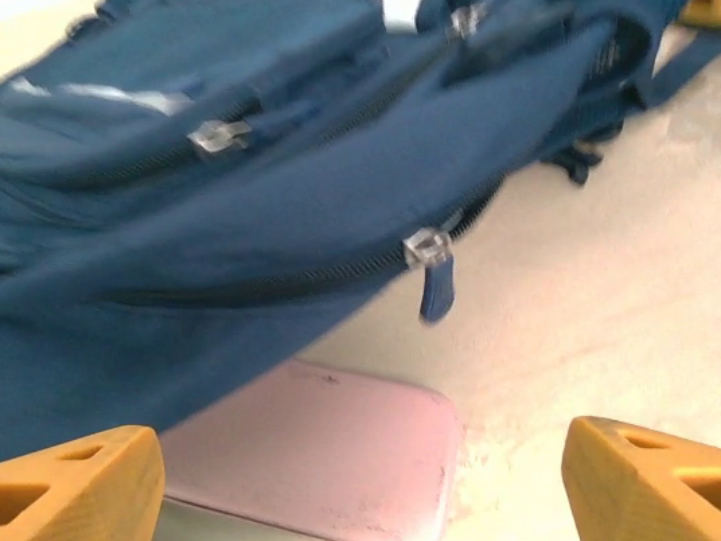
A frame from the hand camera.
What's the camera depth reading for the pink case located at column 319, row 452? No need to be exact.
Answer: The distance from the camera to the pink case located at column 319, row 452 comes out to 25 centimeters.
If I'm looking through this camera, how far away is the spot at pixel column 604, row 346? No need to be exact.
Answer: From the lens, the spot at pixel column 604, row 346 is about 28 centimeters away.
Find the depth of the spot at pixel column 71, row 164. No need to be exact.
Answer: In this image, the depth of the spot at pixel column 71, row 164 is roughly 17 centimeters.
Is the spot at pixel column 627, row 238 nearer to the camera than the spot at pixel column 603, row 88, or the other way round?
Answer: Looking at the spot at pixel column 603, row 88 and the spot at pixel column 627, row 238, the camera sits closer to the spot at pixel column 603, row 88.
What's the as-the-crow-flies distance from the spot at pixel column 627, row 238 to the pink case located at column 319, row 452? No need to be exact.
Answer: A string stretched from the spot at pixel column 627, row 238 to the pink case located at column 319, row 452 would measure 22 centimeters.
I want to know how far the spot at pixel column 529, row 294 is from the camera. No need to be exact.
Answer: The range from the camera to the spot at pixel column 529, row 294 is 29 centimeters.
Give me the depth of the spot at pixel column 297, row 302. No need to be exact.
Answer: The distance between the lens and the spot at pixel column 297, row 302 is 16 centimeters.
